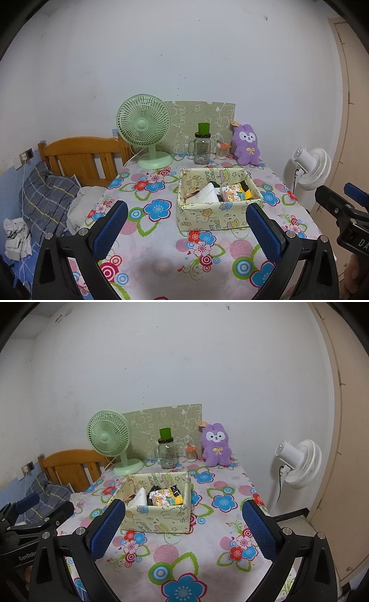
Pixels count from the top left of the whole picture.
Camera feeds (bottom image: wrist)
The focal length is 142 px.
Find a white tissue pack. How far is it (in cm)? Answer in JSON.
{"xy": [140, 498], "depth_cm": 33.9}
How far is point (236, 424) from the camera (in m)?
0.72
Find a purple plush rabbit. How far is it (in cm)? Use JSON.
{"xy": [216, 446], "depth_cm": 63.9}
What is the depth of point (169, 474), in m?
0.42
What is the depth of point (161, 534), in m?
0.33
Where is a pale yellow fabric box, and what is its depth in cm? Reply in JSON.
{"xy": [161, 522], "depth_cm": 30.7}
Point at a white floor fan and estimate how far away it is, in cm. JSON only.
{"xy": [298, 461], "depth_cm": 56.6}
